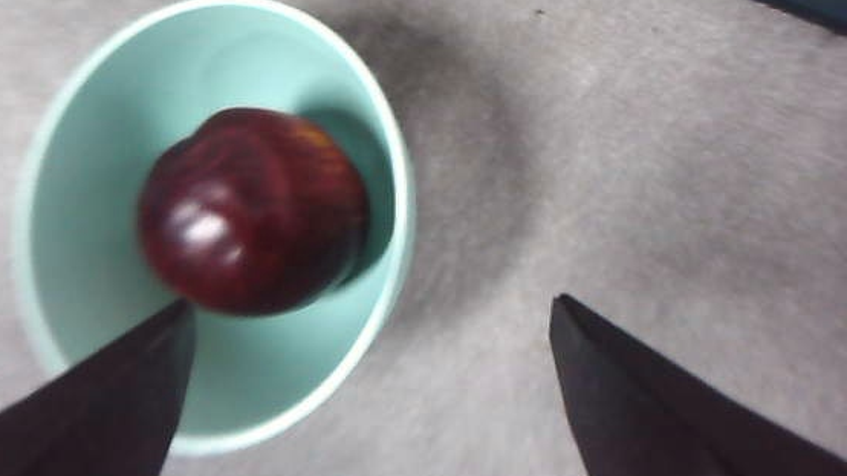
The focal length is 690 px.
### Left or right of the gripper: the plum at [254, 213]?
left

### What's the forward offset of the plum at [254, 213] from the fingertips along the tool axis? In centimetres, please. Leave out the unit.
5.0

